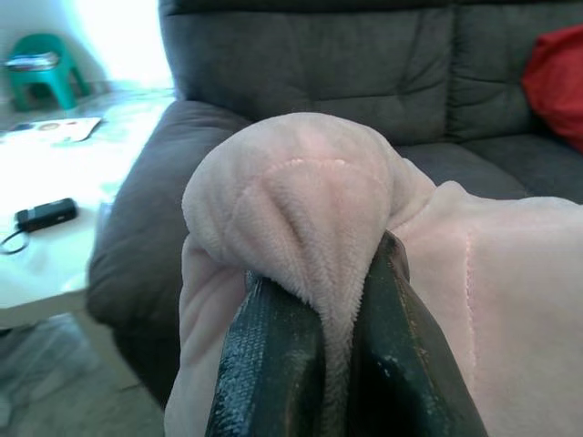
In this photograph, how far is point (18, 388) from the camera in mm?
866

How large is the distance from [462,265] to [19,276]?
31.83 inches

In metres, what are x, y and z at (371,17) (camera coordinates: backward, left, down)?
(-0.826, -0.172, -0.444)

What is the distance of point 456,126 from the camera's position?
92.7cm

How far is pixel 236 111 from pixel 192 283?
75.5 centimetres

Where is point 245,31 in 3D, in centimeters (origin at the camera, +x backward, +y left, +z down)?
(-79.8, 10.7, -39.9)

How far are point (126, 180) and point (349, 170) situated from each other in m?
0.530

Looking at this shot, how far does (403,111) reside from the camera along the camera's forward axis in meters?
0.874

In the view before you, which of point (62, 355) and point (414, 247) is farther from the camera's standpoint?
point (62, 355)

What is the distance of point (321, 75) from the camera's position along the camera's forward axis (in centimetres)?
82.2

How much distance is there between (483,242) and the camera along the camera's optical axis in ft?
0.357

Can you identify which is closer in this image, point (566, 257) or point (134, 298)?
point (566, 257)

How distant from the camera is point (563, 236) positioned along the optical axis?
0.107m

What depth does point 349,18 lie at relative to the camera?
0.819m

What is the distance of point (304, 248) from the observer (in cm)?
6.2

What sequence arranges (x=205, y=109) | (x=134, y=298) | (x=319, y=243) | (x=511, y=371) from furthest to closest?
(x=205, y=109) > (x=134, y=298) > (x=511, y=371) > (x=319, y=243)

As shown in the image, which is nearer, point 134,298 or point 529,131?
point 134,298

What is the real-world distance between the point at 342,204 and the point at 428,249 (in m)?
0.053

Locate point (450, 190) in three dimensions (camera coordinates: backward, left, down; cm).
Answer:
(-13.2, -5.6, -0.9)

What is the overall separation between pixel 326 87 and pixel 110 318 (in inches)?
25.76

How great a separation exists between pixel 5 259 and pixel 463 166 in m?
0.952

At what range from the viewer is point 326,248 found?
62 millimetres

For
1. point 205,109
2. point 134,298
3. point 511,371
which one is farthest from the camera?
point 205,109
